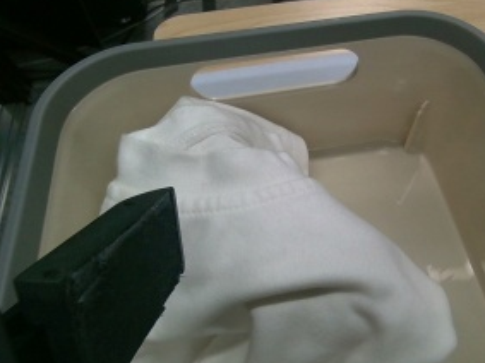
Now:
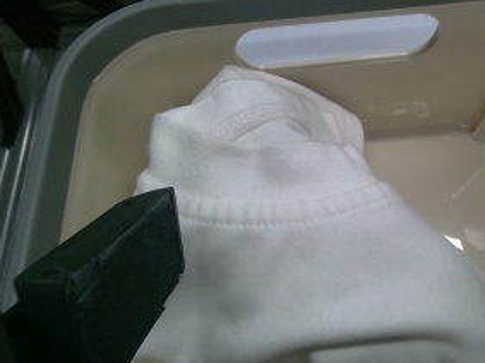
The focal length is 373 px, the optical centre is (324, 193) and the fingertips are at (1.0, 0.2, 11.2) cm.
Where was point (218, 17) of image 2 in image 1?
[175, 58]
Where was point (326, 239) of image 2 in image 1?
[260, 219]
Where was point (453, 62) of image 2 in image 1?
[375, 87]
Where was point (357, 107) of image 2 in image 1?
[301, 130]
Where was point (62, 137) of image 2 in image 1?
[43, 159]
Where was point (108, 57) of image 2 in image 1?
[83, 92]
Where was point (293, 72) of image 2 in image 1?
[241, 101]
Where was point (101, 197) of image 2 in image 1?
[76, 214]
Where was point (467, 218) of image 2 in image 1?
[404, 218]
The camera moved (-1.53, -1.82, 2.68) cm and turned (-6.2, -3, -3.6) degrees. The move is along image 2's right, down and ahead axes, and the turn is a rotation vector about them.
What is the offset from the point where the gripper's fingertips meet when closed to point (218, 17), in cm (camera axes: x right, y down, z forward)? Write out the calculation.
Same point in image 1: (175, 58)
Lens distortion: small
Corrected for the turn = (175, 58) rotated by (6.2, 3, 3.6) degrees = (201, 5)
Parallax in x = 201 - 218 = -17 px
Pixels from centre = 201 - 324 = -123 px
Depth = (focal length · move right - pixels from centre · move ahead) / parallax = (373 · (-1.53) - (-123) · 2.68) / (-17) = (-570.69 - (-329.64)) / (-17) = -241.05 / (-17) = 14.2 cm
Right of the camera = (x - centre x) · depth / focal length = (218 - 324) · 14.2 / 373 = -4.0 cm
Down from the camera = (y - centre y) · depth / focal length = (17 - 193) · 14.2 / 373 = -6.7 cm
From the fingertips = (right, down, depth) - fingertips = (-4.0, -6.7, 14.2) - (1.0, 0.2, 11.2) = (-5.0, -6.9, 3.0) cm
If I closed now, would that point be between the fingertips? no
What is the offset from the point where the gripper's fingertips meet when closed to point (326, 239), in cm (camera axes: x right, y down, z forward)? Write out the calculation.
Same point in image 1: (260, 219)
Lens distortion: small
Corrected for the turn = (260, 219) rotated by (6.2, 3, 3.6) degrees = (280, 175)
Parallax in y = 175 - 239 = -64 px
Pixels from centre = 175 - 193 = -18 px
Depth = (focal length · move down - pixels from centre · move ahead) / parallax = (373 · (-1.82) - (-18) · 2.68) / (-64) = (-678.86 - (-48.24)) / (-64) = -630.62 / (-64) = 9.9 cm
Right of the camera = (x - centre x) · depth / focal length = (326 - 324) · 9.9 / 373 = 0.1 cm
Down from the camera = (y - centre y) · depth / focal length = (239 - 193) · 9.9 / 373 = 1.2 cm
From the fingertips = (right, down, depth) - fingertips = (0.1, 1.2, 9.9) - (1.0, 0.2, 11.2) = (-0.9, 1.0, -1.3) cm
If I closed now, would that point be between the fingertips? yes
